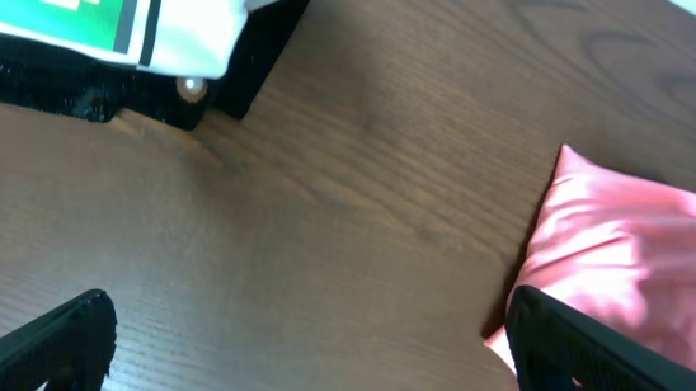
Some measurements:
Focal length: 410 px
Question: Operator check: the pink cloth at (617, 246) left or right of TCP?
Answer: right

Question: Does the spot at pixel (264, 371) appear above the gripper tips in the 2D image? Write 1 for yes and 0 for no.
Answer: 0

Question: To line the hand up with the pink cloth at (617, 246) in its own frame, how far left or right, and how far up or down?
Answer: right 28.0 cm, then down 15.4 cm

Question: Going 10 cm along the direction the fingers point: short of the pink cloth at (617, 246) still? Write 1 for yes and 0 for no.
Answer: 1

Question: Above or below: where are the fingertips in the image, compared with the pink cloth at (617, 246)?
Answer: below

